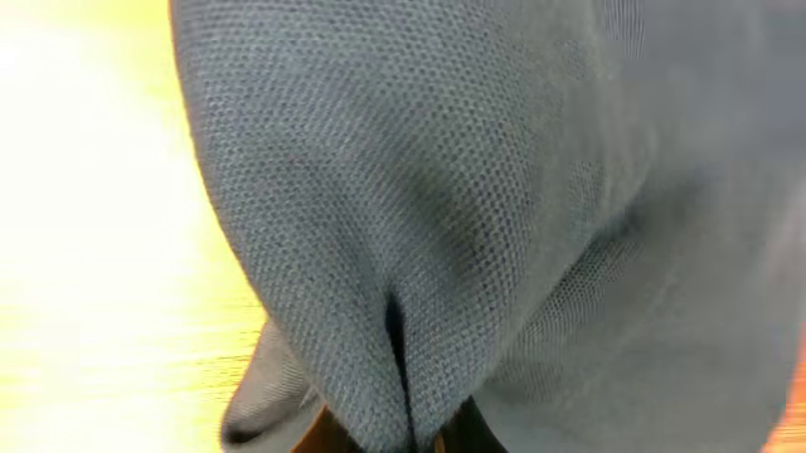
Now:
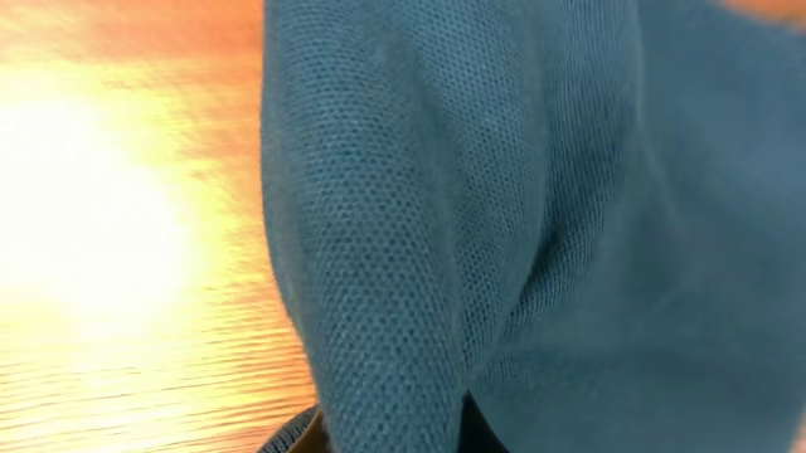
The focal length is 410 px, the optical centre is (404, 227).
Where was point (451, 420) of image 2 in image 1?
on the gripper
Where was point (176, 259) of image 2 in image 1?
hidden
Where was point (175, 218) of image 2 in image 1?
hidden
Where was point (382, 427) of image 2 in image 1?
on the gripper
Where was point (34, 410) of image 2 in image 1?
[106, 318]
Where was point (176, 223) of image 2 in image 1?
hidden
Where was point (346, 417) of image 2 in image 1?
on the gripper
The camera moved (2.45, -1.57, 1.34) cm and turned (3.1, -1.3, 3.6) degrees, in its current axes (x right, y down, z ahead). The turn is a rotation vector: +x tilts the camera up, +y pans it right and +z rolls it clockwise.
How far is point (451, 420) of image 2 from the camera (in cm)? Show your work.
Same point in image 1: it moves with the camera, so can't triangulate
Depth ~ 6.3 cm
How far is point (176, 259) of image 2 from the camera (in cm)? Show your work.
Same point in image 1: hidden, so can't triangulate
Depth ~ 16.0 cm
